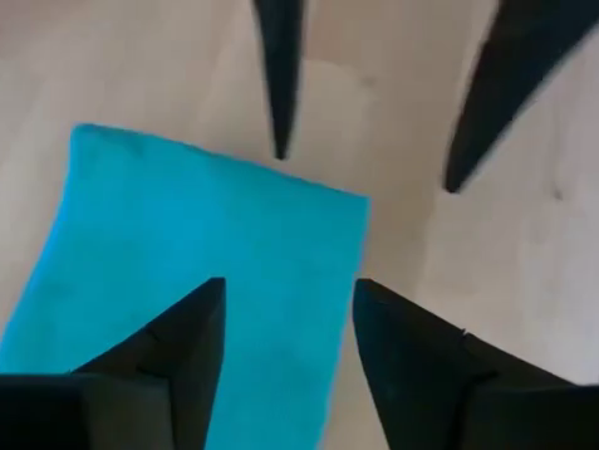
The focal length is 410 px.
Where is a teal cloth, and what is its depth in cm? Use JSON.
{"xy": [180, 215], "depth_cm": 21.3}
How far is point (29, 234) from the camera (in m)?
0.216
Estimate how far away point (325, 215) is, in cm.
21.3
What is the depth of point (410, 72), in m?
0.244
